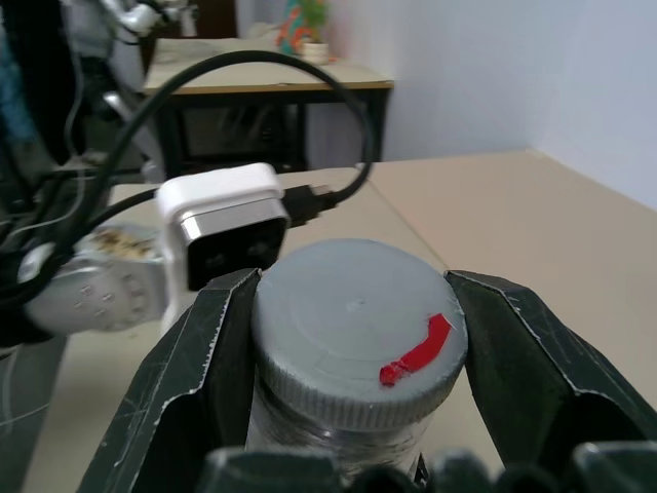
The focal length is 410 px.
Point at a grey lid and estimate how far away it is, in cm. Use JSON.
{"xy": [354, 330], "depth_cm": 8.1}
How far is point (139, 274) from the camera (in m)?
0.227
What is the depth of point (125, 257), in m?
0.223
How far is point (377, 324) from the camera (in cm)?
8.2
